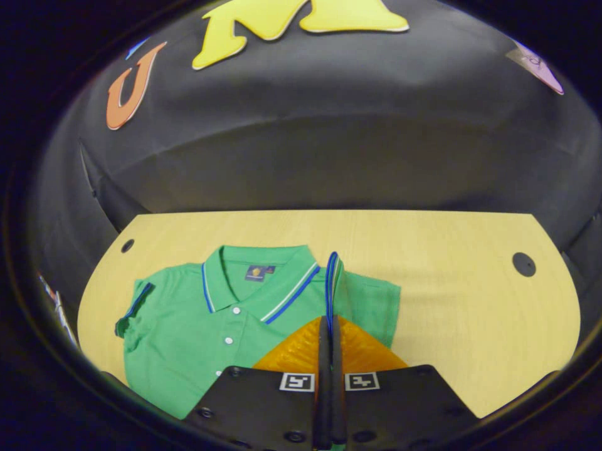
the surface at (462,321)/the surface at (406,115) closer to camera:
the surface at (462,321)
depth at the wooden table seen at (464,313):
15 centimeters
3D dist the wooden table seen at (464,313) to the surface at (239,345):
26 centimeters
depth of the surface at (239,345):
18 centimeters
